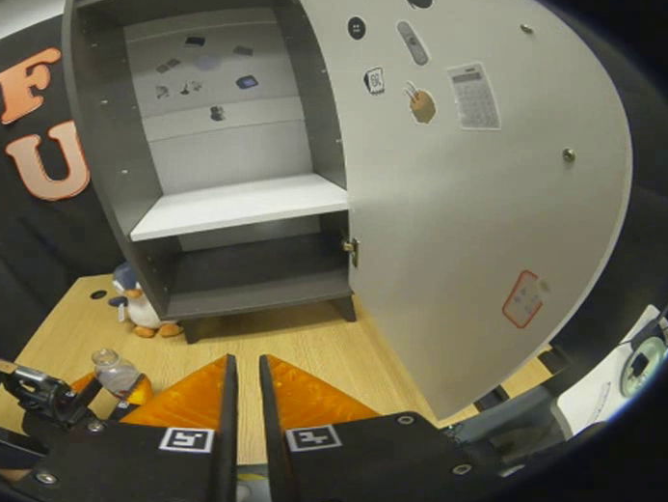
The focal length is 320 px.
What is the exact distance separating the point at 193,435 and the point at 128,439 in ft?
0.06

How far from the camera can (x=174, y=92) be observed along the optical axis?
56.5 cm

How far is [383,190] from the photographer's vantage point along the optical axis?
36.5 cm

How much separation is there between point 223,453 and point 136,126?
673 mm

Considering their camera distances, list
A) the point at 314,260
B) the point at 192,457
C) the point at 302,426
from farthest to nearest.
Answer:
the point at 314,260
the point at 302,426
the point at 192,457

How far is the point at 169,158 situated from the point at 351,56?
1.777 ft

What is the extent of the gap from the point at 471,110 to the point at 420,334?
0.913ft

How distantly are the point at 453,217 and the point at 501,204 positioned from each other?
64 millimetres

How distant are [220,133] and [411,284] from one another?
599 millimetres

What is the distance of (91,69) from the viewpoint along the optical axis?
26.3cm

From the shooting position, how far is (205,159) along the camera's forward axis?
673mm

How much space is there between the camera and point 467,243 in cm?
23.7

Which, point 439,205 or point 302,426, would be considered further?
point 439,205

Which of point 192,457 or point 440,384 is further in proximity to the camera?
point 440,384

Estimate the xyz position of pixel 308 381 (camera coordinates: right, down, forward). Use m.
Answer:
(-0.007, 0.063, 0.120)

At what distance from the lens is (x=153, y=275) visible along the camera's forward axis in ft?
1.60

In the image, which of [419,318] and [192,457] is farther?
[419,318]

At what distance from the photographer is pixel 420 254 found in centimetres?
32.0

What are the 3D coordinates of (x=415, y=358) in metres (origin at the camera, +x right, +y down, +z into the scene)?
(0.116, 0.156, 0.371)

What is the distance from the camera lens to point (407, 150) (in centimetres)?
28.2

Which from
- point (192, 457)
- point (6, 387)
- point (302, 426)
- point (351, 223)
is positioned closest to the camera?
point (192, 457)

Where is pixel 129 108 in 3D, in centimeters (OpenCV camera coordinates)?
(-39.1, -33.7, 45.2)

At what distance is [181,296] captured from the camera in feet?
1.87
